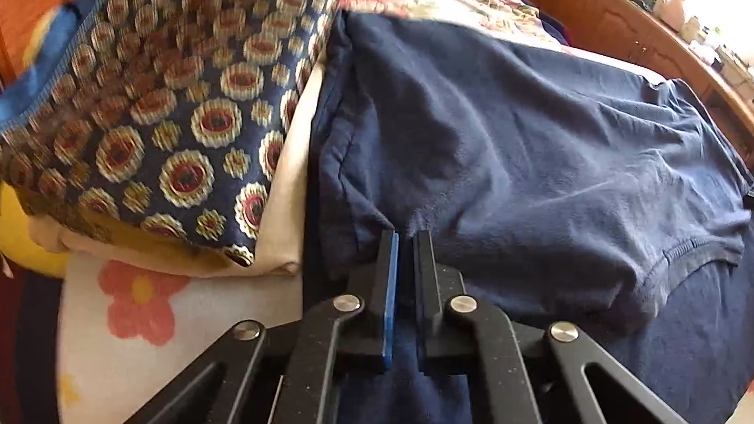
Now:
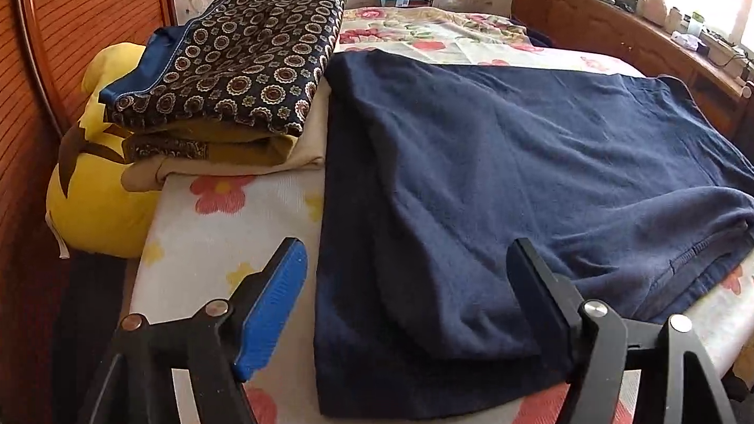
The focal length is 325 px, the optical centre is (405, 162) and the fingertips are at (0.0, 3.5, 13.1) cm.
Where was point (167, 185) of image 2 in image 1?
[69, 264]
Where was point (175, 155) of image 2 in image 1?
[70, 228]
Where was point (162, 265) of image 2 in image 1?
[81, 412]
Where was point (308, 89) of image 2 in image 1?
[264, 153]
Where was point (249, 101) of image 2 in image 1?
[138, 199]
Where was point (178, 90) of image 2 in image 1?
[34, 150]
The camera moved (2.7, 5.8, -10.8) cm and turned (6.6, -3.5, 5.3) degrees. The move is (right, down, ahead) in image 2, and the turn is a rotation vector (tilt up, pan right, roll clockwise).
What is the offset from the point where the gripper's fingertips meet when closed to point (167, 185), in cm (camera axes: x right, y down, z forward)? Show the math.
Match in image 1: (69, 264)
Lens distortion: too large to triangulate
Depth ≈ 19.6 cm
Right of the camera ≈ -17.9 cm
Down from the camera ≈ 1.8 cm
Offset = (right, down, depth) - fingertips = (-17.9, 1.8, 19.6) - (0.0, 3.5, 13.1) = (-17.9, -1.7, 6.5) cm
If I closed now, would that point be between the fingertips? no
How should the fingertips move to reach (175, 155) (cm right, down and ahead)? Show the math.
Match in image 1: (70, 228)
Lens distortion: too large to triangulate
Depth ≈ 19.5 cm
Right of the camera ≈ -16.8 cm
Down from the camera ≈ -0.5 cm
Offset = (right, down, depth) - fingertips = (-16.8, -0.5, 19.5) - (0.0, 3.5, 13.1) = (-16.8, -4.0, 6.4) cm
If I closed now, would that point be between the fingertips? no
